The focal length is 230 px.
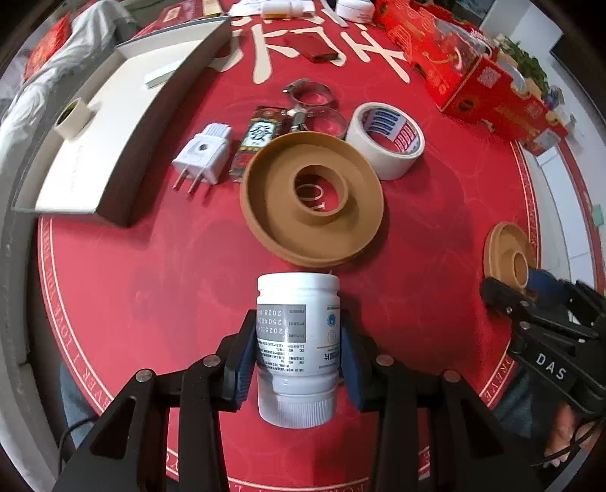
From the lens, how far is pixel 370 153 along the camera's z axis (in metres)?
0.128

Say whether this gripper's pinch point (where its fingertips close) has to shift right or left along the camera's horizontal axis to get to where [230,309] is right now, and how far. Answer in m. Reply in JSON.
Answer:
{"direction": "left", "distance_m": 0.038}

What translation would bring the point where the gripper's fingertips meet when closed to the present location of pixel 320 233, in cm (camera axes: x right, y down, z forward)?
(1.3, -4.9, 0.0)

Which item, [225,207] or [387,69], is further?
[387,69]

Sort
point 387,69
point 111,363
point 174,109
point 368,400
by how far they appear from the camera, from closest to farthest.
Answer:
1. point 368,400
2. point 111,363
3. point 174,109
4. point 387,69

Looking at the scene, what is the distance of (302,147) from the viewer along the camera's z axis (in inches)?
5.26

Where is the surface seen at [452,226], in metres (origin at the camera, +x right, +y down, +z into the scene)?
(0.116, -0.024, 0.146)

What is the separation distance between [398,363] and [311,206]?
0.102m

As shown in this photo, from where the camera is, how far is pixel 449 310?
0.133 meters

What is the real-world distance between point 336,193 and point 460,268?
4.15 inches

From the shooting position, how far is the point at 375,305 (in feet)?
0.430

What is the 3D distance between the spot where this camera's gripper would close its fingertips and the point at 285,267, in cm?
3.1

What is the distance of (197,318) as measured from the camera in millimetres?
124

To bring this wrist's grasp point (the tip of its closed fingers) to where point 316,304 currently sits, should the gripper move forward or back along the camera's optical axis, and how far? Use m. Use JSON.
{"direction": "back", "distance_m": 0.042}

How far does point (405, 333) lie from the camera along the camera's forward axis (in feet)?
0.421

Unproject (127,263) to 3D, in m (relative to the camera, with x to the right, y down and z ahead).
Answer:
(-0.115, 0.003, 0.128)

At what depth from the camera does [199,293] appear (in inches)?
5.01

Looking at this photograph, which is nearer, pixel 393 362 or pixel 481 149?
pixel 393 362

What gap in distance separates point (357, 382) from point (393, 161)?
12.2 centimetres

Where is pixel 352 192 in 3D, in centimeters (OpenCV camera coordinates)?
(3.4, -4.1, 13.7)

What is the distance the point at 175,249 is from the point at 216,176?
53mm

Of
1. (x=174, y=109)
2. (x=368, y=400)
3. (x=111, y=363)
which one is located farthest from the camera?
(x=174, y=109)

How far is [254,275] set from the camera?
0.131 m

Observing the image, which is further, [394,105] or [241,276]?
[394,105]

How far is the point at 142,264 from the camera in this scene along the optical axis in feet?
0.421

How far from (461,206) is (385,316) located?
11.2cm

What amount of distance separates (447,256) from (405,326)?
0.195 ft
